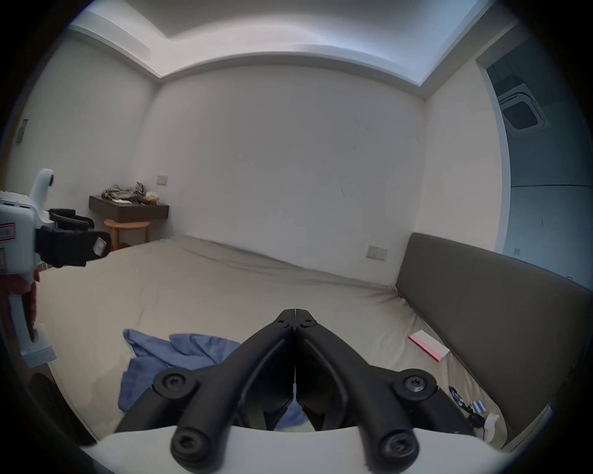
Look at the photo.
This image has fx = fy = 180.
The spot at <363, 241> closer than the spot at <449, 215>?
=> no
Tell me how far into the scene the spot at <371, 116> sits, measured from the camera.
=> 118.8 cm
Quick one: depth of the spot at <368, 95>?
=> 115.3 cm
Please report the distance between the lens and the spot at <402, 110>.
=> 113.6 cm
